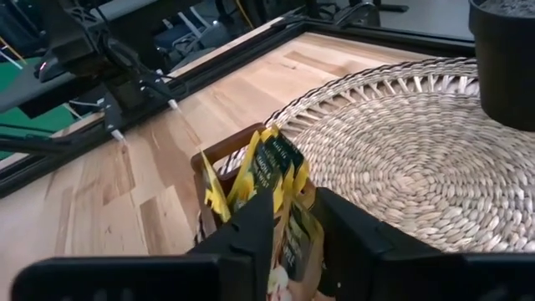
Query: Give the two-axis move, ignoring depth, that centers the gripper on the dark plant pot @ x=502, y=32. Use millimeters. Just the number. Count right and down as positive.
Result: +142, -67
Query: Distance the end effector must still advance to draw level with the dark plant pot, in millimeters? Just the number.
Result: 99
